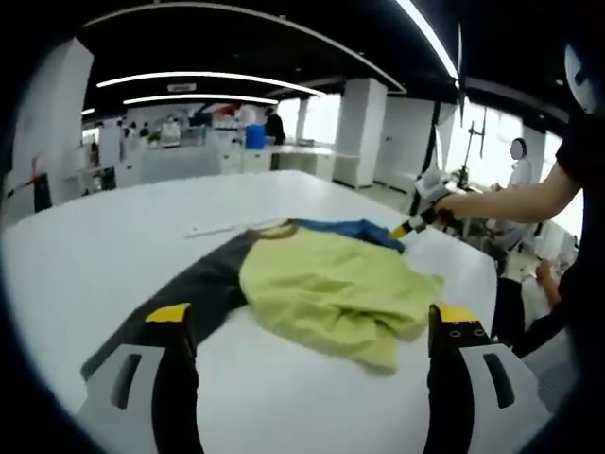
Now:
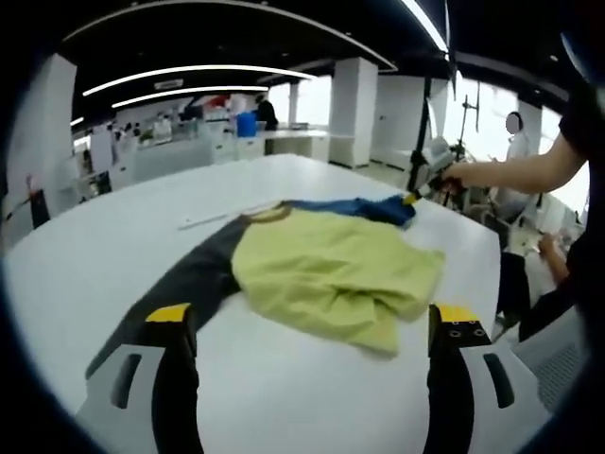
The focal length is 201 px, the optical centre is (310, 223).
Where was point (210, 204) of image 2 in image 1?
[217, 215]
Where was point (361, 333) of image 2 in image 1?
[363, 351]
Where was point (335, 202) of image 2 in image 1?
[339, 224]
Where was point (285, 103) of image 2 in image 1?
[293, 118]
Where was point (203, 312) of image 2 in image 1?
[208, 323]
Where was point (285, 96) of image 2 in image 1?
[295, 112]
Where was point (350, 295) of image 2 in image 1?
[353, 315]
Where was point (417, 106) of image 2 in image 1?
[424, 130]
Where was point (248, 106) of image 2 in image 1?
[257, 118]
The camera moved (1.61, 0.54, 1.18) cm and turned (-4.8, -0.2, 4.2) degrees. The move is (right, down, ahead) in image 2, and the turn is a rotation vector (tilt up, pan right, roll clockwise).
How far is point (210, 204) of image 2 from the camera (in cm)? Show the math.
In image 1: (217, 215)
Lens distortion: too large to triangulate
Depth ≈ 50.5 cm
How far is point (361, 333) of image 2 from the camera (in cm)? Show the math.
In image 1: (363, 351)
Lens distortion: too large to triangulate
Depth ≈ 20.8 cm
